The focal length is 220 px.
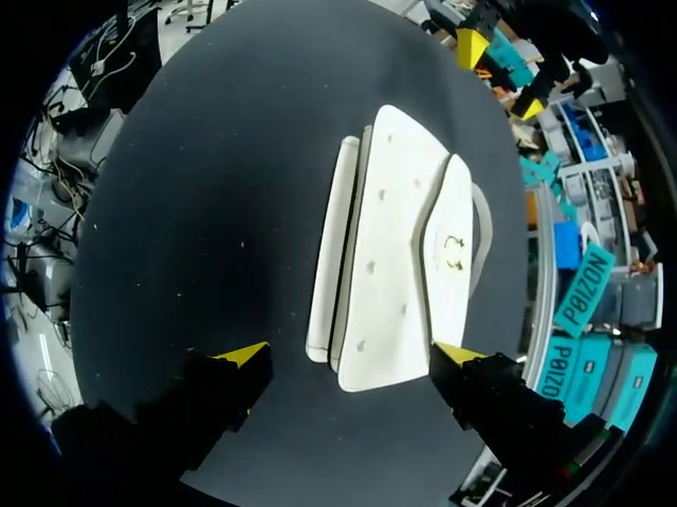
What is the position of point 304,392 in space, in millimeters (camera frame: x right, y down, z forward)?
(-38, 108, 161)

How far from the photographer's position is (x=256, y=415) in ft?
0.460

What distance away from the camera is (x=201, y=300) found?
131 millimetres

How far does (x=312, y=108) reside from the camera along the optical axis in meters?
0.174

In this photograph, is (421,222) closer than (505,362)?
No

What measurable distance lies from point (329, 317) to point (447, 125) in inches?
12.45

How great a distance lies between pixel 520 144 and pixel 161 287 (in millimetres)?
2873

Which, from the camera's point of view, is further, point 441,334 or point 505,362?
point 441,334

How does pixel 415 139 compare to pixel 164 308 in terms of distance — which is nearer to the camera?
pixel 164 308

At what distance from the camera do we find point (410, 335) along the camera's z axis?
0.469 feet

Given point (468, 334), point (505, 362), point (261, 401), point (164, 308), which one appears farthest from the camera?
point (468, 334)

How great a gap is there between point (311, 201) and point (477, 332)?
0.924 feet

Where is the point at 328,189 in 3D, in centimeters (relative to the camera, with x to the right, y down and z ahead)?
(-1.8, -6.1, 17.9)

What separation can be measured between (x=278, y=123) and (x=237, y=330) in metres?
0.171

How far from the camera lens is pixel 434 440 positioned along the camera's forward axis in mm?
240

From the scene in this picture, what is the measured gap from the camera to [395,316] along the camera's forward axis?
5.36 inches

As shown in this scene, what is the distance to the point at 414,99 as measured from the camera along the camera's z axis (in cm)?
24.0

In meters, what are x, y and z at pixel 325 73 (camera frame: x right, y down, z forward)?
(-0.028, -0.209, 0.181)

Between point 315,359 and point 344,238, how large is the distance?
102mm

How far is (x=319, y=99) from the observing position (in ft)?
0.583

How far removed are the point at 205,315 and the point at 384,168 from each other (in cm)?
15.8

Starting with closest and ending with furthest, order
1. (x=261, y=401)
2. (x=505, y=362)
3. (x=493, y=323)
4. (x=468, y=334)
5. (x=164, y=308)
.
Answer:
(x=505, y=362) < (x=164, y=308) < (x=261, y=401) < (x=468, y=334) < (x=493, y=323)

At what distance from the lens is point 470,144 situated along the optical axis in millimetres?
296
